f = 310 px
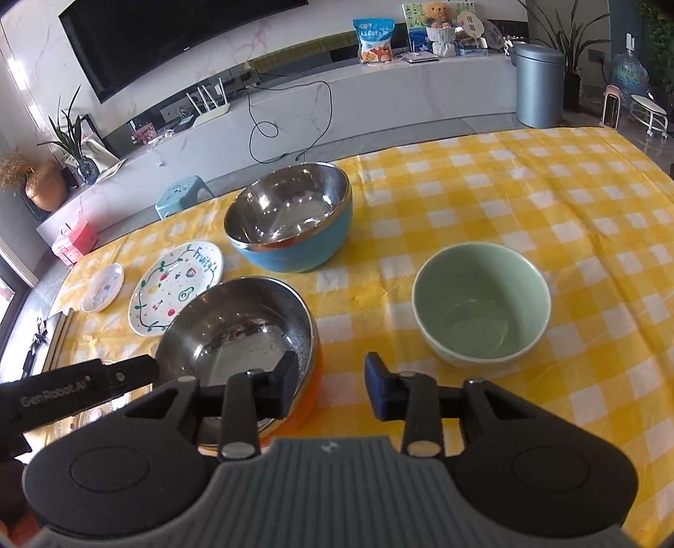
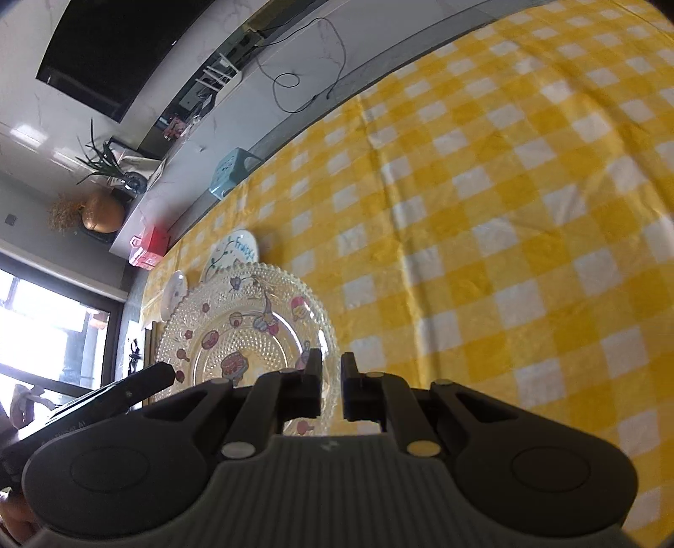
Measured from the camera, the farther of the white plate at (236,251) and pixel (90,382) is pixel (90,382).
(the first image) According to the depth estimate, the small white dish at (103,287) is 42 centimetres from the camera.
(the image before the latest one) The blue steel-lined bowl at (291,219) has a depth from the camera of 31 centimetres.
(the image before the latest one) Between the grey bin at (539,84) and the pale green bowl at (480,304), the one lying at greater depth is the grey bin.
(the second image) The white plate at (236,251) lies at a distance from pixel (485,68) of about 40 centimetres.
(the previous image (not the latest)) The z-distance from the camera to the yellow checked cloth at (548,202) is 29 centimetres.
